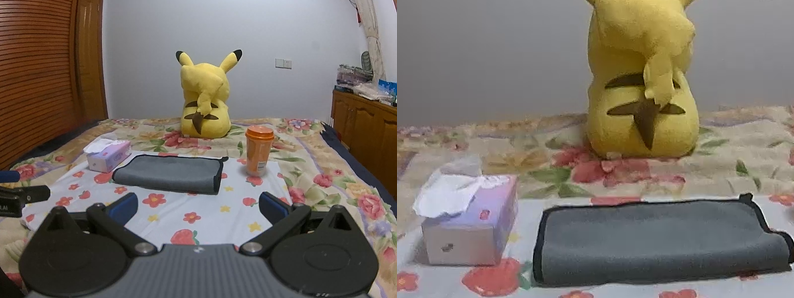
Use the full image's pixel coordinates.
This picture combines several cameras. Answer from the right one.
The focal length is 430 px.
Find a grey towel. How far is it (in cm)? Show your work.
Pixel: (654, 242)
Edges: (534, 250), (786, 233)
Size in pixels = sqrt((786 - 534)^2 + (250 - 233)^2) = 253 px
Actual size ≈ 29.9 cm
Depth = focal length * actual size / size in pixels = 430 * 29.9 / 253 = 50.8 cm
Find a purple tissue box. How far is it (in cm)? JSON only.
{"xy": [471, 222], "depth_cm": 46.8}
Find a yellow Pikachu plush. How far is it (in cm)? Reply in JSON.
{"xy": [643, 66], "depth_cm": 79.2}
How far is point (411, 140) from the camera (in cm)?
95.9
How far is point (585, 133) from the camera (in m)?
0.992
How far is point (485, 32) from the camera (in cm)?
165.7
